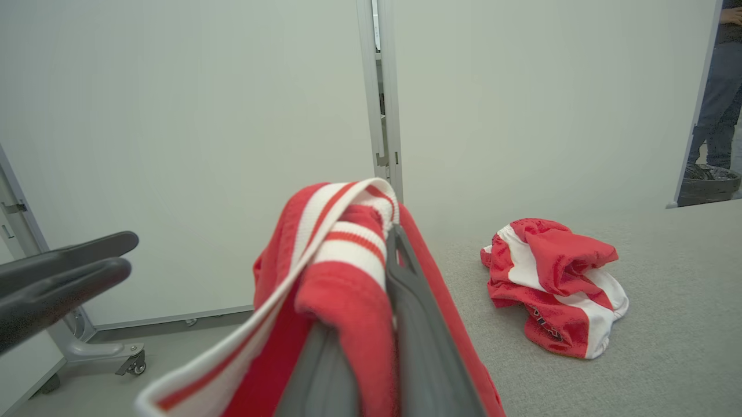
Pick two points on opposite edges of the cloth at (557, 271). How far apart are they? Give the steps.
Physical span ≈ 12.7 cm
Opposite edges: (528, 337), (574, 233)
Span in the image = √((574 − 528)² + (337 − 233)²) = 114 px
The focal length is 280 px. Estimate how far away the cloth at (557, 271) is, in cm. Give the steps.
Distance from the camera = focal length × physical span ÷ span in the image = 280 × 12.7 ÷ 114 = 31.2 cm
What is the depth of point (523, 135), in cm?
79.8
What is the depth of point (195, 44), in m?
0.66
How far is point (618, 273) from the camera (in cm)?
37.9
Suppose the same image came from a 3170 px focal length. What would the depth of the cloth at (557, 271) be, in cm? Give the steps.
Distance from the camera = focal length × physical span ÷ span in the image = 3170 × 12.7 ÷ 114 = 353.1 cm
